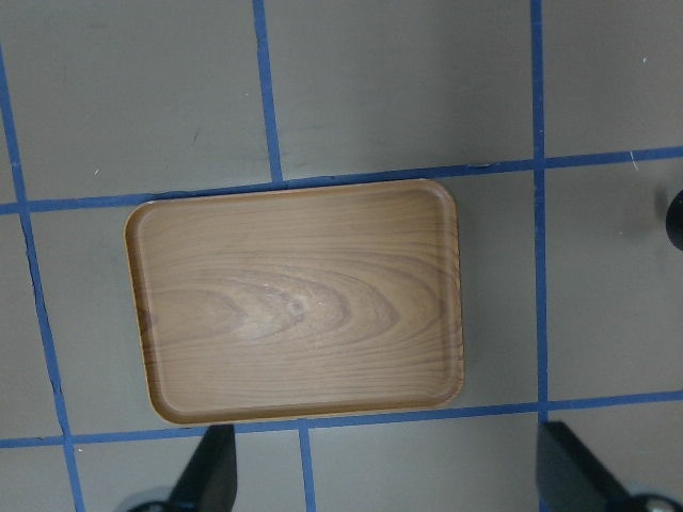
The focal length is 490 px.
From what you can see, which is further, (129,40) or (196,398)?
(196,398)

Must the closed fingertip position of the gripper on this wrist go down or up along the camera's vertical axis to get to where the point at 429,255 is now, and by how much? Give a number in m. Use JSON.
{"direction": "up", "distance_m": 0.058}

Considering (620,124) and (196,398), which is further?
(196,398)

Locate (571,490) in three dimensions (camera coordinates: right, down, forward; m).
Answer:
(0.057, 0.059, 0.124)

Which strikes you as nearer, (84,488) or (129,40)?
(129,40)

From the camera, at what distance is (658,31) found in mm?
434

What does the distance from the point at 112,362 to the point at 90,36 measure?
0.305 m

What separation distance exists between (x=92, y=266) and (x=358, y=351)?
0.880ft

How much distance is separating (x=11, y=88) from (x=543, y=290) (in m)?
0.528

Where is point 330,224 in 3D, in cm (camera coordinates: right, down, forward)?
(-1.5, -2.9, 46.3)

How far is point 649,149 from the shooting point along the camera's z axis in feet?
1.480

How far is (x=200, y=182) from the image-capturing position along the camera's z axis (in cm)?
45.9

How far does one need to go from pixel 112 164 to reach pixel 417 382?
35.7 centimetres

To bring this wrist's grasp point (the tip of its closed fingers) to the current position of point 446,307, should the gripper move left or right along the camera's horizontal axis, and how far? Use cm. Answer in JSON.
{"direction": "right", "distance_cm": 8.5}

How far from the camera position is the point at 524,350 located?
48.5 centimetres

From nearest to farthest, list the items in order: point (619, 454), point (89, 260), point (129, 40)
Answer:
1. point (129, 40)
2. point (89, 260)
3. point (619, 454)

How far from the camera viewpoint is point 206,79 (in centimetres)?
44.3

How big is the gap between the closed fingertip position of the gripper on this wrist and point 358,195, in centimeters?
31.8

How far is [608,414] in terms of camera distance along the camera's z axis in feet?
1.627

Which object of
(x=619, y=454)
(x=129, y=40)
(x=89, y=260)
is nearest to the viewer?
(x=129, y=40)

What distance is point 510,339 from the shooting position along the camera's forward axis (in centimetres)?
48.3

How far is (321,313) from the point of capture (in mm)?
477

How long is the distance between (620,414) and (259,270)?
388 millimetres

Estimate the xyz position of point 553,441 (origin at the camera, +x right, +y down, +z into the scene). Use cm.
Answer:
(5.7, 5.1, 13.6)

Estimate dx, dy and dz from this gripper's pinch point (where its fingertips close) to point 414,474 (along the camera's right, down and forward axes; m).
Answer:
(0.059, 0.167, 0.348)

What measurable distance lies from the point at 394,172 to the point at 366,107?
64mm

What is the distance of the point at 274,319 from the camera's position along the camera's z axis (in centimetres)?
47.8
